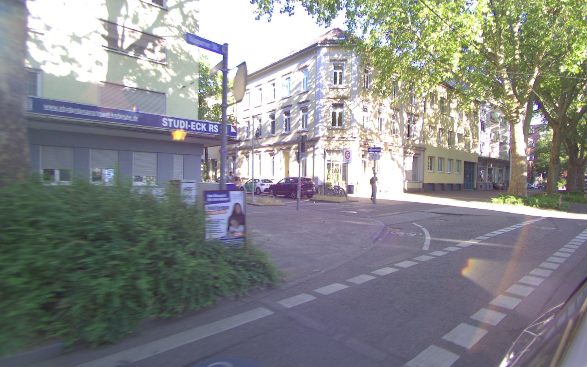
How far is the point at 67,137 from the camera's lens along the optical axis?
13.1 metres

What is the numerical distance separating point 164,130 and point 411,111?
2534cm

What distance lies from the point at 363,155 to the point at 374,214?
14.5 m

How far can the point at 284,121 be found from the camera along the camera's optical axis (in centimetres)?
3028

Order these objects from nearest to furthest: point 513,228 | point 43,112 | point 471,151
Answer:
point 513,228 → point 43,112 → point 471,151

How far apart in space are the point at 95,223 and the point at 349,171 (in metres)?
23.8

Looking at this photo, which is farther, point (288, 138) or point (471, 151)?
point (471, 151)

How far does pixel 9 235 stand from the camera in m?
2.97

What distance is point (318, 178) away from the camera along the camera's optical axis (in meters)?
26.3

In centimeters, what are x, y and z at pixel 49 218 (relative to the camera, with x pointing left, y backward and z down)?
(260, -329, 40)

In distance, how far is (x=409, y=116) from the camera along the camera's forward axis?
31.7m

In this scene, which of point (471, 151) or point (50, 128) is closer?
point (50, 128)

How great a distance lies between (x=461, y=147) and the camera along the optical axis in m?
40.1

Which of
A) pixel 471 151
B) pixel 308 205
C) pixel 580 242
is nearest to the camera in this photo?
pixel 580 242

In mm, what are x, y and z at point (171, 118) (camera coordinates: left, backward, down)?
(5678, -14547, -2818)

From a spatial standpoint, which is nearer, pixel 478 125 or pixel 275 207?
pixel 275 207

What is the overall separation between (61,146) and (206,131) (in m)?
6.24

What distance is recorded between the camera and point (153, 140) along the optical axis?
15.3 metres

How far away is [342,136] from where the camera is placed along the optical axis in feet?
85.1

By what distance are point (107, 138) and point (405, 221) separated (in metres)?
13.5

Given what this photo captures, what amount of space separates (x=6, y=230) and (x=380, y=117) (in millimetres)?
28592

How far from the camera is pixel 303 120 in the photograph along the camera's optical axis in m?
29.4

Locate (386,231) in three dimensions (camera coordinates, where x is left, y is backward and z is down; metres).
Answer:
(-3.03, -9.53, 1.55)
